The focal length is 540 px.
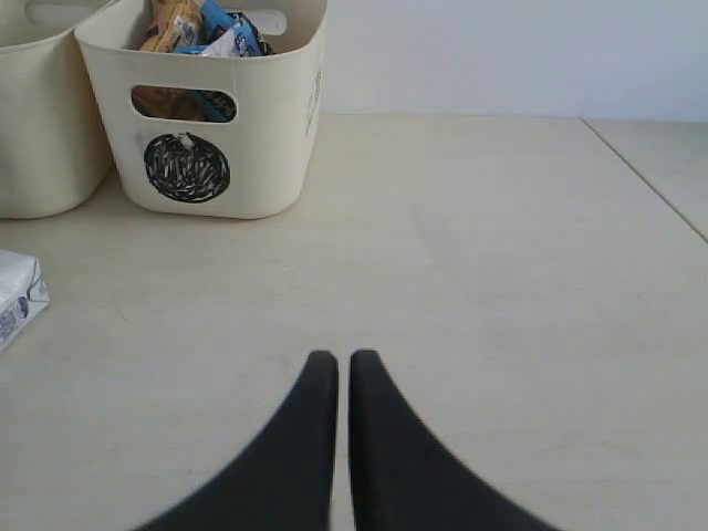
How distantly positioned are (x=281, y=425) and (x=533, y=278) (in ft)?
1.25

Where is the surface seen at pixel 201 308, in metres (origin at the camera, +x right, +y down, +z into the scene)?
(-0.106, 0.046, 0.385)

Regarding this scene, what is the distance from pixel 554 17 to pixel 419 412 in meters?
0.49

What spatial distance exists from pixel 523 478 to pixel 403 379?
8.7 cm

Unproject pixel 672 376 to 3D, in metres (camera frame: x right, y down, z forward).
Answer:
(0.208, 0.087, 0.358)

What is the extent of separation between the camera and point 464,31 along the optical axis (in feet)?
2.03

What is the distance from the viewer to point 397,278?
1.389 ft

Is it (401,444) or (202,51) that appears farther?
(202,51)

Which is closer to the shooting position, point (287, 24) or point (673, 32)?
point (287, 24)

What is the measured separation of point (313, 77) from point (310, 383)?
40.8 cm

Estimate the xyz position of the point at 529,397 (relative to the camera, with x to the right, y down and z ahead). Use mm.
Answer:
(109, 95, 337)

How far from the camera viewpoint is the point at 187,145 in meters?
0.42

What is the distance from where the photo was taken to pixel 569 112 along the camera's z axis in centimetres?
69.1

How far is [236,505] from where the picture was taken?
0.06 metres

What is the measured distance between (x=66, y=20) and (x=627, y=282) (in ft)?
1.98

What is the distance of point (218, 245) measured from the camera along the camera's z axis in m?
0.45

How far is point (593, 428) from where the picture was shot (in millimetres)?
321

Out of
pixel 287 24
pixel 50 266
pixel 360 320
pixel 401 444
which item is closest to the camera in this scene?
pixel 401 444

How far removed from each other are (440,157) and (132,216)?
319mm

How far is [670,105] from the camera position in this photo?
69.3cm

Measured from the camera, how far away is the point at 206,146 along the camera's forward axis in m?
0.42

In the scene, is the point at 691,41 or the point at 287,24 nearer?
the point at 287,24

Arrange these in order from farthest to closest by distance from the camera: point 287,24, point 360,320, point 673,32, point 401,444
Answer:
1. point 673,32
2. point 287,24
3. point 360,320
4. point 401,444
